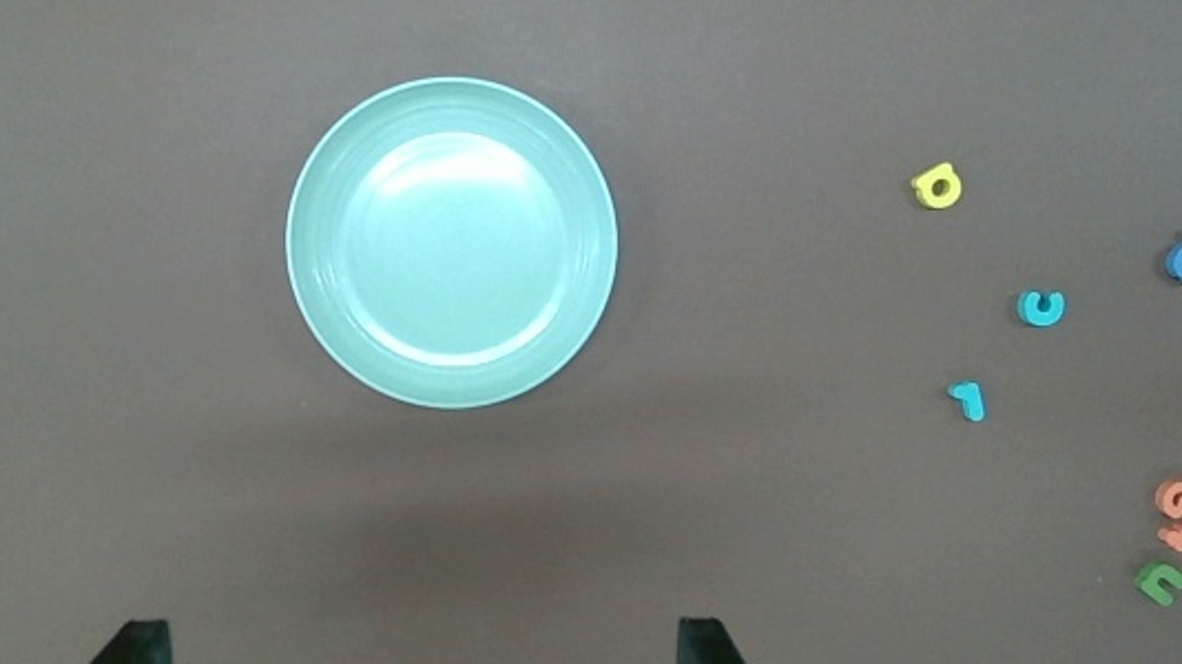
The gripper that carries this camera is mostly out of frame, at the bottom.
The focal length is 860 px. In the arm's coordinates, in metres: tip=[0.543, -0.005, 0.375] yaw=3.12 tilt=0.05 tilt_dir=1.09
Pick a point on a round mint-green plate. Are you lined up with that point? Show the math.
Round mint-green plate: pixel (452, 220)
Spot straight below the gripper: (477, 333)
Offset right in the image ≈ -0.015 m
Offset up in the image ≈ 0.071 m
Image right, in the arm's axes = (cos(yaw), sin(yaw)) = (cos(3.12), sin(3.12)) = (-1.000, 0.022)
Image up, in the arm's axes = (-sin(yaw), cos(yaw)) = (-0.022, -1.000)
Move = offset right × image right + offset up × image up = -0.015 × (-1.000, 0.022) + 0.071 × (-0.022, -1.000) = (0.013, -0.071) m
Goal = tip + move = (0.543, -0.005) + (0.013, -0.071) = (0.556, -0.076) m
Length of the move = √(0.013² + (-0.071)²) = 0.072 m
Lined up (within 0.02 m)? 0.072 ≥ 0.02, so no
